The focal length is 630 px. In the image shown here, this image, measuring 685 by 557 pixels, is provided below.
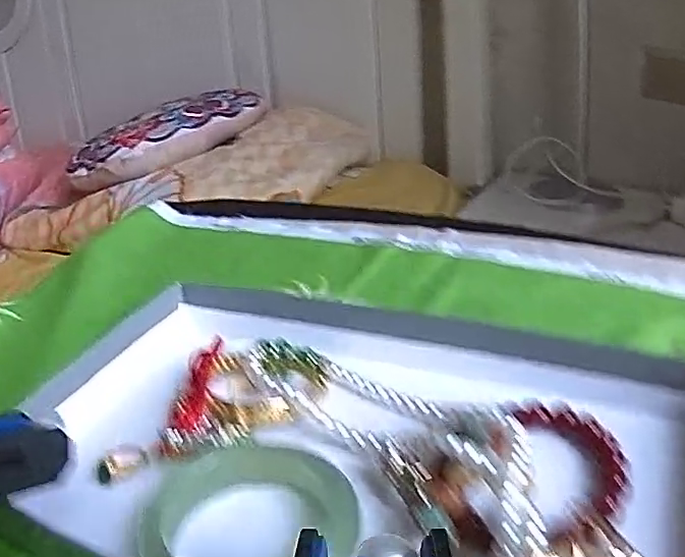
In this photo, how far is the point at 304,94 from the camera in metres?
1.204

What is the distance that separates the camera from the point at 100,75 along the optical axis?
1.446 metres

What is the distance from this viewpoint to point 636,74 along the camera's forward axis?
3.024 ft

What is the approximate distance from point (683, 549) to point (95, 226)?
3.168 feet

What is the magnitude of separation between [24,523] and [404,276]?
269 mm

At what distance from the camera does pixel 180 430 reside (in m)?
0.243

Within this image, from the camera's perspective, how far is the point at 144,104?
1.411 m

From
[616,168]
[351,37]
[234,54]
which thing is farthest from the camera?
[234,54]

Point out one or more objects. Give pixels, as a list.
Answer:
- bangle (255, 515)

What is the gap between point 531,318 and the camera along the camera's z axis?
1.112 feet

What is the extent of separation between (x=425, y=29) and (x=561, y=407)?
945 millimetres

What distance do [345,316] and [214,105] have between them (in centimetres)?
83.2

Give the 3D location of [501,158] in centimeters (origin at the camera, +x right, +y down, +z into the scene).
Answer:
(28.1, -22.3, 110.1)

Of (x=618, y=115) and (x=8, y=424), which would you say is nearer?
(x=8, y=424)

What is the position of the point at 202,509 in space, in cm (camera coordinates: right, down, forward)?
(-5.5, 8.7, 22.5)

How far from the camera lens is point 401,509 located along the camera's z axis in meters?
0.216

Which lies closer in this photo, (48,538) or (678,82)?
(48,538)

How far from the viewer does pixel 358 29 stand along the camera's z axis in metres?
1.094
